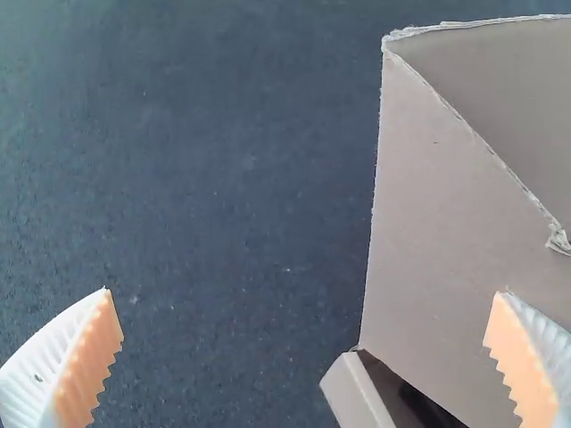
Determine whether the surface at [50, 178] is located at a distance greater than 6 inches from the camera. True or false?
True.
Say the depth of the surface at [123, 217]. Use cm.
Approximately 30 centimeters.
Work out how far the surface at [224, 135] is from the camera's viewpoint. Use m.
Approximately 0.33 meters.
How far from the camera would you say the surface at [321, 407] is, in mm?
Approximately 256 millimeters.
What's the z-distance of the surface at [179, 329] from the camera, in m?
Approximately 0.27 meters.
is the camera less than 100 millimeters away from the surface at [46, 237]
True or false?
False.
